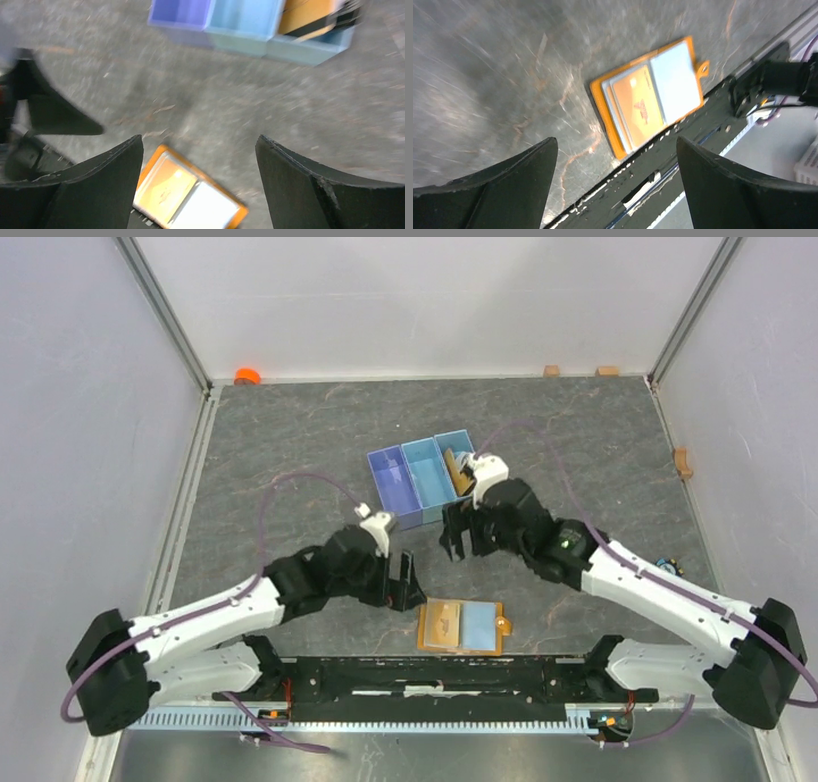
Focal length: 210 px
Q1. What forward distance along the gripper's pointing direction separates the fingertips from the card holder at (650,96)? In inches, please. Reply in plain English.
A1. Approx. 3.9in.

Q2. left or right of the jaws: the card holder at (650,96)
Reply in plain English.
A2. right

